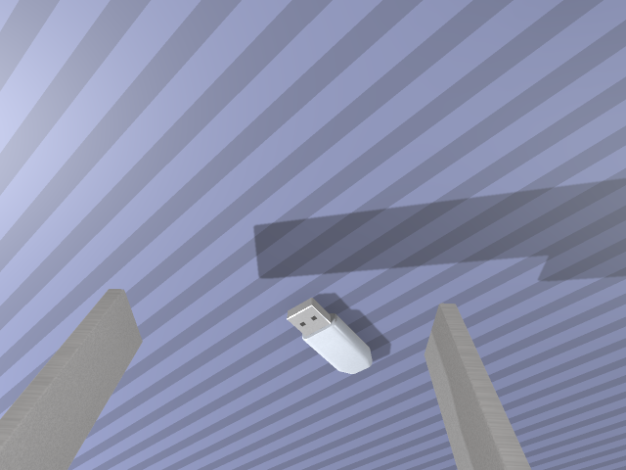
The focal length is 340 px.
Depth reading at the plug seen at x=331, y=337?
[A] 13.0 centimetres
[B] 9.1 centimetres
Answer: A
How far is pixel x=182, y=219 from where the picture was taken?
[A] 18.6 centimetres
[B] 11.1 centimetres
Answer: B
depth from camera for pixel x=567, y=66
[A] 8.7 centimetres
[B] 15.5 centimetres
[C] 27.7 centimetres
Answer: A
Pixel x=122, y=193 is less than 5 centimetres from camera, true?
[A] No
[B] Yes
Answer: A
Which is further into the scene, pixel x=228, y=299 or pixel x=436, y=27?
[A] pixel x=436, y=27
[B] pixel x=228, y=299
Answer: B
